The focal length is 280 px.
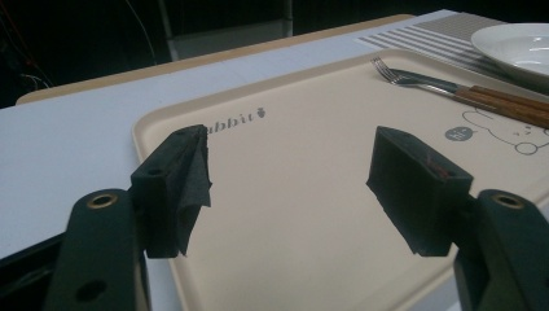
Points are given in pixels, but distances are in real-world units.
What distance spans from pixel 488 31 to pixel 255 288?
460 mm

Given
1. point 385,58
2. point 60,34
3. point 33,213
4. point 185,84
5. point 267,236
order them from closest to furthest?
point 267,236
point 33,213
point 185,84
point 385,58
point 60,34

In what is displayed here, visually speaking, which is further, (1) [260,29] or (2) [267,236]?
(1) [260,29]

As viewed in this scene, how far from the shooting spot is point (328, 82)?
351 millimetres

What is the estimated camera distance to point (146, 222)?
7.6cm

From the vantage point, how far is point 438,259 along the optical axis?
166 mm

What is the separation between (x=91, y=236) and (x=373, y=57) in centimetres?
41.0

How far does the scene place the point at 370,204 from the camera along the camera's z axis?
0.199 meters

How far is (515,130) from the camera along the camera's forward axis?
0.860 feet

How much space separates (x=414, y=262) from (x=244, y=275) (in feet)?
0.332

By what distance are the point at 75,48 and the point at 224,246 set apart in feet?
5.465

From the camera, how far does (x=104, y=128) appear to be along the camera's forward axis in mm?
293

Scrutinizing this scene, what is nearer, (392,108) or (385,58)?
(392,108)

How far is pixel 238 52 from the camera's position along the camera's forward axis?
50.3 cm

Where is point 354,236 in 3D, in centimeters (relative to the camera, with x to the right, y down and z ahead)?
(5.1, 5.2, 18.1)

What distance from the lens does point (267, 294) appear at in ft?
0.508

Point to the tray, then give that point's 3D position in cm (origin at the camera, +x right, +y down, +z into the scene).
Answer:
(291, 110), at (1.8, -4.8, 30.1)

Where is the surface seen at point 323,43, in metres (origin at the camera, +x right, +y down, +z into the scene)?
(0.082, -0.192, 0.478)
